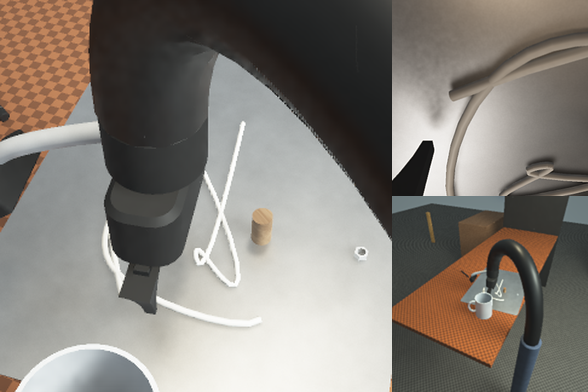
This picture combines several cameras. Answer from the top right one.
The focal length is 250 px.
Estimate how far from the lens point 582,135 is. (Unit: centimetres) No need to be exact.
13 centimetres, roughly.
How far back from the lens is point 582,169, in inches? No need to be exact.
Close to 6 inches.
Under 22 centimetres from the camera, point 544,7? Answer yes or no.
yes
